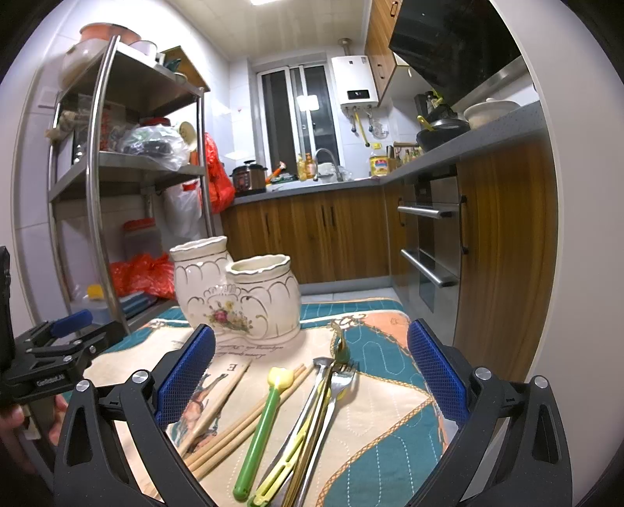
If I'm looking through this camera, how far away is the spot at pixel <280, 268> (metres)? 0.271
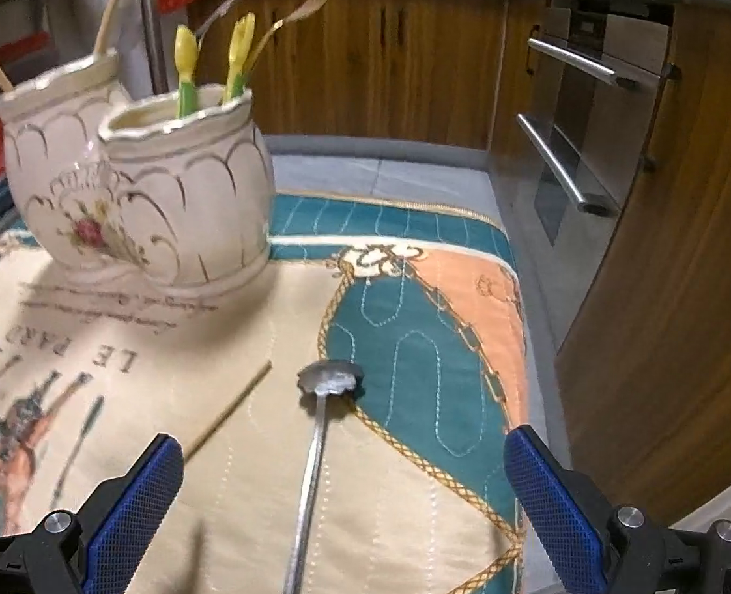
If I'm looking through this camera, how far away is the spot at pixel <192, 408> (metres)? 0.153
